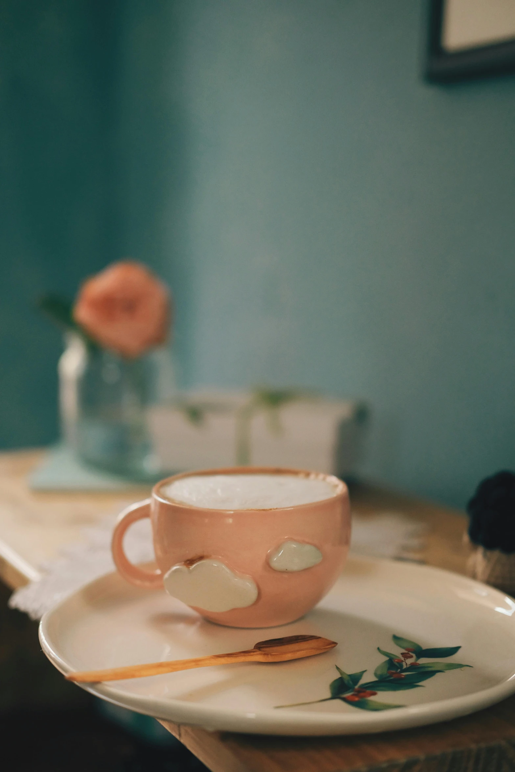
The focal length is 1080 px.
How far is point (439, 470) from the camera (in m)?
0.895
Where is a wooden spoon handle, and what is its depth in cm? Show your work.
Pixel: (164, 667)
Opposite edges: (67, 679), (268, 658)
Size in the image = √((268 - 67)² + (679 - 658)²) = 202 px
Physical size ≈ 9.2 cm
Distance from the camera = focal length × physical size / size in the image = 1080 × 9.2 / 202 = 49.2 cm
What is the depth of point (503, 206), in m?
0.808
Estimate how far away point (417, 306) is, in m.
0.898
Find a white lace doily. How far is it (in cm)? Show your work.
Pixel: (139, 550)
Opposite edges: (12, 596), (423, 528)
Size in the image = √((423 - 12)² + (596 - 528)²) = 417 px
Physical size ≈ 27.6 cm
Distance from the camera = focal length × physical size / size in the image = 1080 × 27.6 / 417 = 71.5 cm
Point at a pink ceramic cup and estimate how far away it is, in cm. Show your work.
Pixel: (242, 552)
Opposite edges: (112, 550), (346, 552)
Size in the image = √((346 - 112)² + (552 - 550)²) = 234 px
Physical size ≈ 11.6 cm
Distance from the camera = focal length × physical size / size in the image = 1080 × 11.6 / 234 = 53.5 cm
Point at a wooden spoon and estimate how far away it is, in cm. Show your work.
Pixel: (247, 656)
Opposite edges: (69, 679), (335, 642)
Size in the image = √((335 - 69)² + (679 - 642)²) = 269 px
Physical size ≈ 12.7 cm
Distance from the camera = focal length × physical size / size in the image = 1080 × 12.7 / 269 = 51.0 cm
